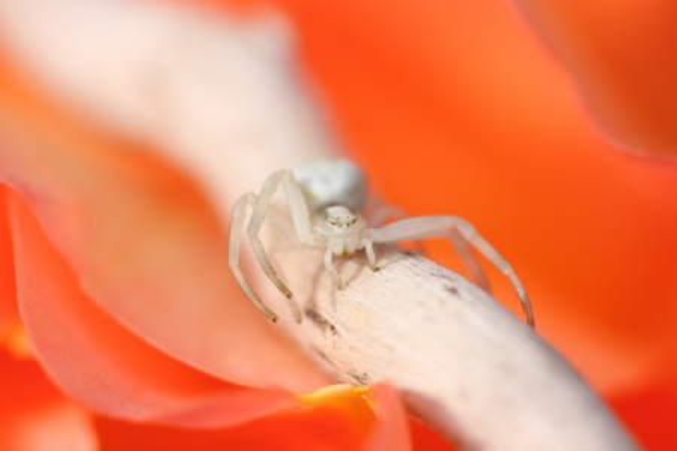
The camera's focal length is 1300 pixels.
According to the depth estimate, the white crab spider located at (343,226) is 79 mm from the camera.
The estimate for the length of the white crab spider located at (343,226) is 18 mm.
